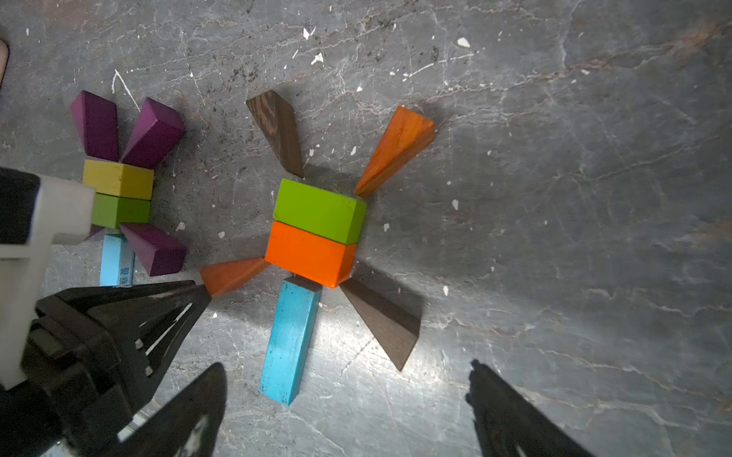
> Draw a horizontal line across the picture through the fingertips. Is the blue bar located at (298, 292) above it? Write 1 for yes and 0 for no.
1.
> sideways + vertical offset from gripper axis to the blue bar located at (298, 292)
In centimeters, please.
It's 4.3 cm left and 4.2 cm down.
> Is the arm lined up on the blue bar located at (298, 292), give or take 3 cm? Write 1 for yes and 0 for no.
0
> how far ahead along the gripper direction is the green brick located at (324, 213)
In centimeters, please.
10.0 cm forward.
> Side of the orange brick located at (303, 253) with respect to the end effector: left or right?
Left, I think.
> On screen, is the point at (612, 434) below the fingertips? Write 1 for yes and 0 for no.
1.
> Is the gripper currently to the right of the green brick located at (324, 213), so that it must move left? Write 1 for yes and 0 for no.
1
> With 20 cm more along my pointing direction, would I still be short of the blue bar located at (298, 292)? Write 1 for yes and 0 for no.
0
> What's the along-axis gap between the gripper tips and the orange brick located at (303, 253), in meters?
Around 0.093 m to go.
